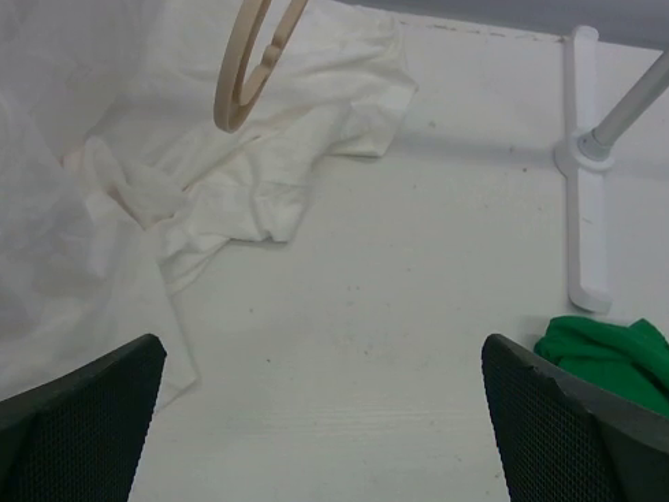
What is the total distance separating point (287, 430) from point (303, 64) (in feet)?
1.132

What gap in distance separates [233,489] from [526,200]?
39.1 centimetres

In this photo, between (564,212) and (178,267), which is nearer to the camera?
(178,267)

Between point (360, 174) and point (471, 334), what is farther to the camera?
point (360, 174)

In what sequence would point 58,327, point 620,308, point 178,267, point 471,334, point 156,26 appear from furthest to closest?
point 156,26, point 620,308, point 471,334, point 178,267, point 58,327

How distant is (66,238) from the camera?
1.032 ft

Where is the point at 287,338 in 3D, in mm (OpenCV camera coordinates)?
(-38, 73, 441)

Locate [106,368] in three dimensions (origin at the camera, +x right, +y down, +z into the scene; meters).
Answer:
(-0.051, 0.026, 0.117)

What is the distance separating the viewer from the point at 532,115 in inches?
23.71

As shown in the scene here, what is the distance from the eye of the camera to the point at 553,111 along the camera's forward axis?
0.611 meters

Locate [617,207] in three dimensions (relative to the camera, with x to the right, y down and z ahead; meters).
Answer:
(0.305, -0.047, 0.567)

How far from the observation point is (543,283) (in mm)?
508

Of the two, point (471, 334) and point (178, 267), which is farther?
point (471, 334)

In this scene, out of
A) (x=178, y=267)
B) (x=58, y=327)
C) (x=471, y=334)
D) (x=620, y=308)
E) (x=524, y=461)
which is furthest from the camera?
(x=620, y=308)

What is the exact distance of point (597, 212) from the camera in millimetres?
534

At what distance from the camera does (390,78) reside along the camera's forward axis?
1.877 ft

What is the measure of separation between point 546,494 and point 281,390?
337mm

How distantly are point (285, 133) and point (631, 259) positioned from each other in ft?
1.219

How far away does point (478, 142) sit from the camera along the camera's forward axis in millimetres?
571

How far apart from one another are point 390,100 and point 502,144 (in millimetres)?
130

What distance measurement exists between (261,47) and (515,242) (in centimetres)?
32.8

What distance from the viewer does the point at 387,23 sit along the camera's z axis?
585 mm

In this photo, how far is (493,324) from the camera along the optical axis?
1.574 ft
